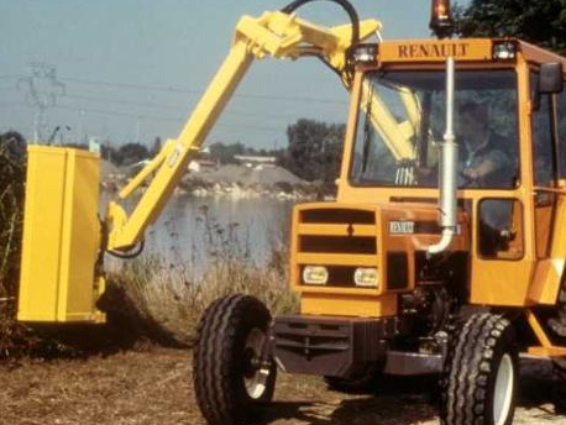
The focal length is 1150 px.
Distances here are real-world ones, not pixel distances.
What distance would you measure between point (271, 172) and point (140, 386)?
115 ft

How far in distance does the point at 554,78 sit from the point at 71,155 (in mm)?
3958

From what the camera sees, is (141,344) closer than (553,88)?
No

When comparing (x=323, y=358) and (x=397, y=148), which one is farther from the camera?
(x=397, y=148)

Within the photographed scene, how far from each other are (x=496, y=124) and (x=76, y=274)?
357 centimetres

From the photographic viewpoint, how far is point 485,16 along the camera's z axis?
2171 centimetres

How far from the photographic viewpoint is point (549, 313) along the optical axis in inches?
326

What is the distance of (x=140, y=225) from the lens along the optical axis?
1015cm

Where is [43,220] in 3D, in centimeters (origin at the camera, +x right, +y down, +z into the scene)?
(-191, 6, 918)

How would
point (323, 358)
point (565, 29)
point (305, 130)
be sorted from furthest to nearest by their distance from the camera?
1. point (305, 130)
2. point (565, 29)
3. point (323, 358)

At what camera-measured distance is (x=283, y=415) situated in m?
8.07

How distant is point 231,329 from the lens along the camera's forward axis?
7382mm

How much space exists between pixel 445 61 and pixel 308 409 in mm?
2706

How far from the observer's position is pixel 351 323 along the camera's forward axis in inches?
269

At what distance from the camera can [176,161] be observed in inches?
407

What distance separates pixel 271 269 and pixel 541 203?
19.2 feet

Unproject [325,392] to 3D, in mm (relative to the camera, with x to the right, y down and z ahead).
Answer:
(338, 1424, 9108)

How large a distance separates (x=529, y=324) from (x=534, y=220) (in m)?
0.83

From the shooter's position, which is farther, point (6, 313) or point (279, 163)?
point (279, 163)

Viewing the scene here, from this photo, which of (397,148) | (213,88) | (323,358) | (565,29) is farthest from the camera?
(565,29)

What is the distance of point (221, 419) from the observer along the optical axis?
24.2 ft

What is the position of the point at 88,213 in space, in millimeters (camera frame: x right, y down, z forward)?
(-1601, 5, 9452)

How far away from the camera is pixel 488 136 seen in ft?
26.1
